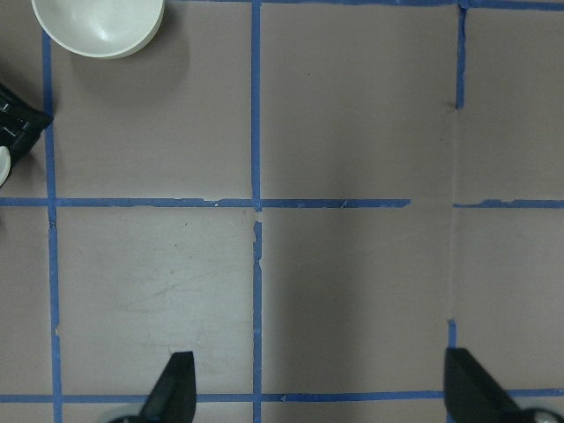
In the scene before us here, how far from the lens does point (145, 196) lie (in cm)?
48.2

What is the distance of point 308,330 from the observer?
19.60 inches

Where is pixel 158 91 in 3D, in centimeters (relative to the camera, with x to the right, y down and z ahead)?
(-14.7, -14.2, 47.5)

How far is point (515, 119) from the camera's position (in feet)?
1.599

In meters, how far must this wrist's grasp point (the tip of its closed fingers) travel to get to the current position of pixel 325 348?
0.358

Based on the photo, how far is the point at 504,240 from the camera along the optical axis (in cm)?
49.4

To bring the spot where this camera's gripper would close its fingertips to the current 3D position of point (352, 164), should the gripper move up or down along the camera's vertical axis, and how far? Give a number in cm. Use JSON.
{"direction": "up", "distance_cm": 11.6}

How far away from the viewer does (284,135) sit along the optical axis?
0.482m

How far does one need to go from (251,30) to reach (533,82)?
34.0 cm

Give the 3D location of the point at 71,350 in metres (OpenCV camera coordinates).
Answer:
(-0.256, 0.165, 0.491)

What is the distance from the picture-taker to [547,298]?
50.2 cm

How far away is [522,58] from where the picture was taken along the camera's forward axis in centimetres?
48.4

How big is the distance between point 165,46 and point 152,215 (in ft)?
0.646

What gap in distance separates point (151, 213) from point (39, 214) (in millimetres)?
131

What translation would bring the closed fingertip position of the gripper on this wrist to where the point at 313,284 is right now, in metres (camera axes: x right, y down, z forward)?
(0.023, 0.029, 0.334)

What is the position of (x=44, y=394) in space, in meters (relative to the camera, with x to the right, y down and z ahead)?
(-0.290, 0.220, 0.493)

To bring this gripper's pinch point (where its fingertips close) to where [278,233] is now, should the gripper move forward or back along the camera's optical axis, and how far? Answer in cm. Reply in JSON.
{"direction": "forward", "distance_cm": 32.9}

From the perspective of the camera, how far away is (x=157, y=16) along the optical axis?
419 millimetres

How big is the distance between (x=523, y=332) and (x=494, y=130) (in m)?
0.250

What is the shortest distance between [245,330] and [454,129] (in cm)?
34.7

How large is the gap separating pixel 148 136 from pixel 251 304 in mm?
234

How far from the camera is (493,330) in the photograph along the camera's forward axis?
0.502 meters
